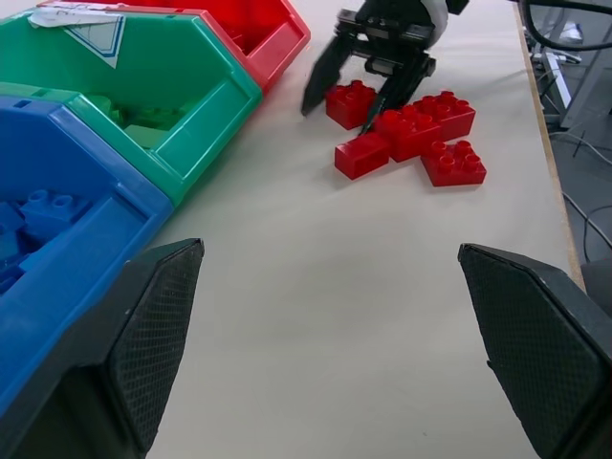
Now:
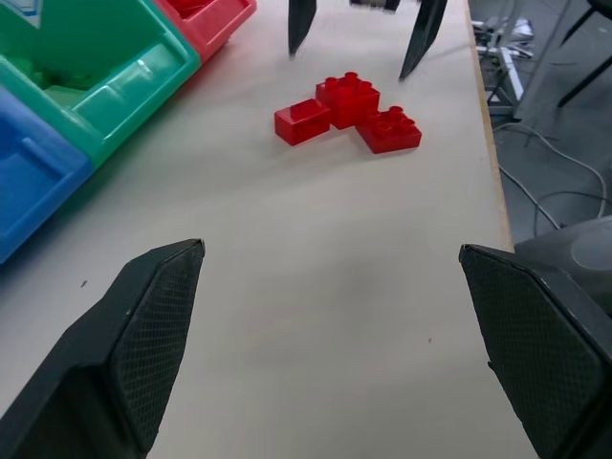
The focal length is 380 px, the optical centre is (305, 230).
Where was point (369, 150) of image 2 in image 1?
[430, 183]
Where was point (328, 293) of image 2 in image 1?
[399, 335]
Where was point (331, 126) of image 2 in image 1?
[390, 160]
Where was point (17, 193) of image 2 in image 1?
[111, 236]
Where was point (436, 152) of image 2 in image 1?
[498, 186]
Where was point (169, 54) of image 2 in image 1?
[236, 92]
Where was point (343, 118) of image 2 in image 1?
[404, 151]
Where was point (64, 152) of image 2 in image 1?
[149, 194]
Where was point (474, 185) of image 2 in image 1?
[541, 221]
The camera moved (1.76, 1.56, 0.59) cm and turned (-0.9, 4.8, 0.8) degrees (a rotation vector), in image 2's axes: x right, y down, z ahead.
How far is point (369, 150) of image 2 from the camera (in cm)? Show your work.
In image 1: (430, 183)
Lens distortion: small
Without the rotation = (430, 183) rotated by (0.9, -4.8, -0.8) degrees = (395, 177)
Disparity in y = 177 - 150 = 27 px
Pixels from centre = 177 - 230 = -53 px
Depth = (focal length × move down - pixels from centre × move ahead) / disparity = (380 × 1.56 - (-53) × 0.59) / 27 = (592.8 - (-31.27)) / 27 = 624.07 / 27 = 23.1 cm
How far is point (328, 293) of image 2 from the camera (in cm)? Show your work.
In image 1: (399, 335)
Lens distortion: small
Without the rotation = (399, 335) rotated by (0.9, -4.8, -0.8) degrees = (367, 326)
Disparity in x = 367 - 328 = 39 px
Pixels from centre = 367 - 305 = 62 px
Depth = (focal length × move right - pixels from centre × move ahead) / disparity = (380 × 1.76 - 62 × 0.59) / 39 = (668.8 - 36.58) / 39 = 632.22 / 39 = 16.2 cm
